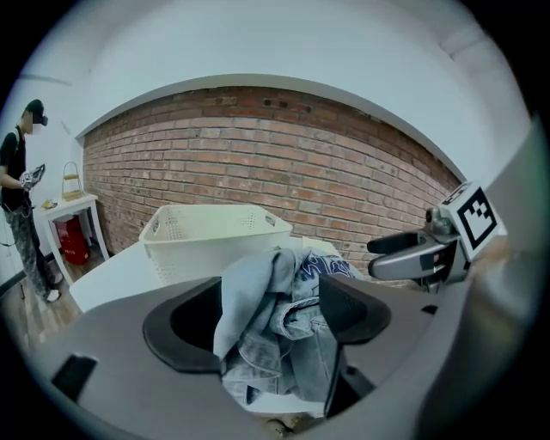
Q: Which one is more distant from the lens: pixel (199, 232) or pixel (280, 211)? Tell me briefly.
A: I'd go with pixel (280, 211).
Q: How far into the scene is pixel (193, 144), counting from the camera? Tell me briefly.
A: Looks like 0.547 meters.
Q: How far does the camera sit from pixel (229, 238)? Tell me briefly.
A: 0.241 meters from the camera.
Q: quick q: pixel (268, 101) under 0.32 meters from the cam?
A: No.
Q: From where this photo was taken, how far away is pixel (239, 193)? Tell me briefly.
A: 0.611 meters.
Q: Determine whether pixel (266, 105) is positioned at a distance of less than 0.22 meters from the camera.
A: No.
